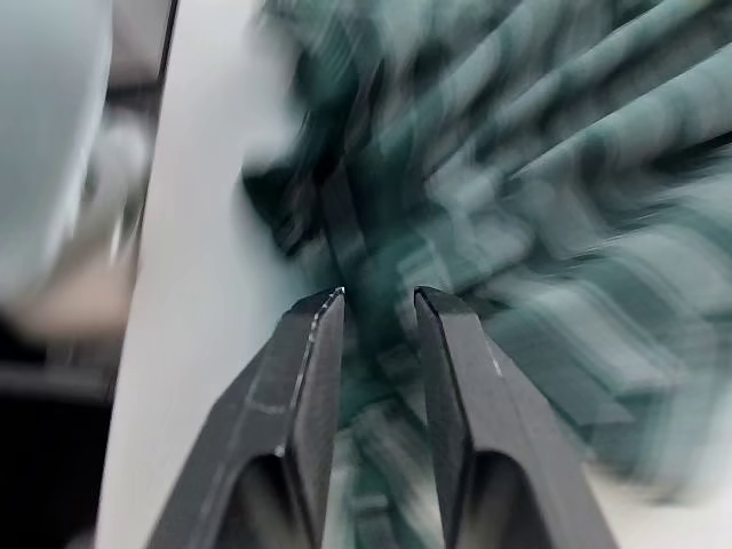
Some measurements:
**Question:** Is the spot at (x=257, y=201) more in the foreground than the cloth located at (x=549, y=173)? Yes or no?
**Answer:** No

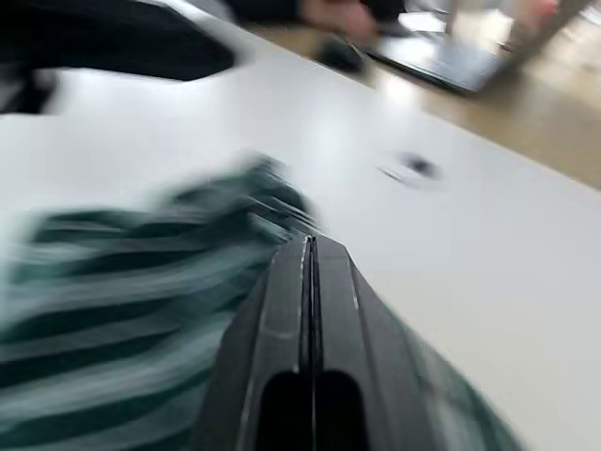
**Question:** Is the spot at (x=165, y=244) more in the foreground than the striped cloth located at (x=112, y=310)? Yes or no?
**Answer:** No

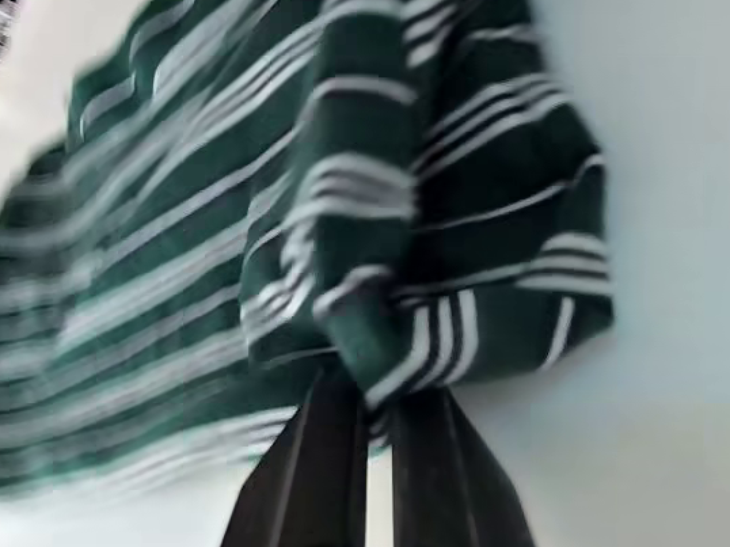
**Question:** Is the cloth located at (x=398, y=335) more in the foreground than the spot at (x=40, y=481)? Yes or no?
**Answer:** Yes

